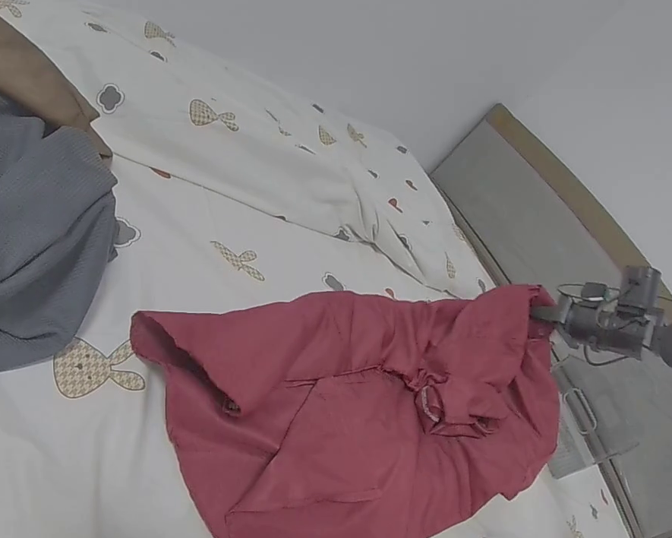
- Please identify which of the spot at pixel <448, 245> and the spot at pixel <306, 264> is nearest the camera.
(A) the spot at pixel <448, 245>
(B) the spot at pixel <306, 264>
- B
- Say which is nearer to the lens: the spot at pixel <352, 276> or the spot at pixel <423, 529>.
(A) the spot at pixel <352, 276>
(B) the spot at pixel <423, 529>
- B
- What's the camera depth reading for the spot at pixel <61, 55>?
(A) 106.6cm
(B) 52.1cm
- B
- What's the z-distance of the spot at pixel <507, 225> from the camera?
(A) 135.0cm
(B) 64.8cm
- A
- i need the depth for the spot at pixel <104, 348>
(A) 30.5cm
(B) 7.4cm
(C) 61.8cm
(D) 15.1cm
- A
